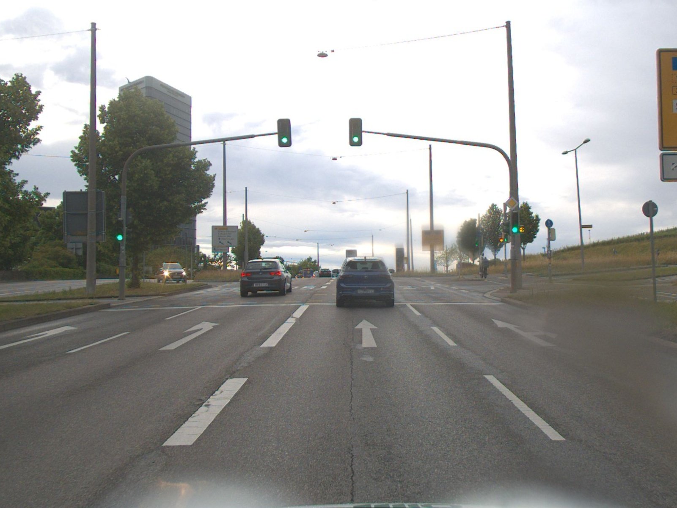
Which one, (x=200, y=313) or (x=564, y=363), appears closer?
(x=564, y=363)

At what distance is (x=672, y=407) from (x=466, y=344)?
16.6 feet

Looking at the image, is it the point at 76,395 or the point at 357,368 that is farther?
the point at 357,368

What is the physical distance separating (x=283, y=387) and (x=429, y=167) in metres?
56.3

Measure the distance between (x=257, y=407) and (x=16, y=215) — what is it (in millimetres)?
15216

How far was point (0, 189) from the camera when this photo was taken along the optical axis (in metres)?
17.0

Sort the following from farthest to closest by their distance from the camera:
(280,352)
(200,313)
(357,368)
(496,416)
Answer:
(200,313) > (280,352) > (357,368) > (496,416)

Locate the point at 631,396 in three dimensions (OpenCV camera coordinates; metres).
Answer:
(3.19, 1.48, 7.32)

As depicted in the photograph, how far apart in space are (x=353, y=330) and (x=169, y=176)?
22586mm

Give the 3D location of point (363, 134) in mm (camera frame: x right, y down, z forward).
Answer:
(984, -4522, 27060)

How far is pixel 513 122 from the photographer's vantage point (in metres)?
31.4

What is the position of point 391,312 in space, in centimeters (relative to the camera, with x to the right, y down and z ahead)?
(147, 153, 1879)

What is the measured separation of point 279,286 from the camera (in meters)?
26.1

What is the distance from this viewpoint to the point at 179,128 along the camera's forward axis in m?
35.9

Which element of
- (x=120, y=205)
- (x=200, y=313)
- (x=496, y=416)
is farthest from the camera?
(x=120, y=205)

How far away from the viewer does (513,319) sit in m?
16.3

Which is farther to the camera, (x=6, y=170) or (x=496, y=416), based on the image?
(x=6, y=170)

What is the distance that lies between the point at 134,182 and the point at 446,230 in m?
34.6

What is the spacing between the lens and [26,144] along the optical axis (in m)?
18.0

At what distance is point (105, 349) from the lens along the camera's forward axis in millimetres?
12070

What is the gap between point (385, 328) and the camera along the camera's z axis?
47.4 feet

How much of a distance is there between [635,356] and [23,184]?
666 inches

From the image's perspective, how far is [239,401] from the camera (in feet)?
23.6
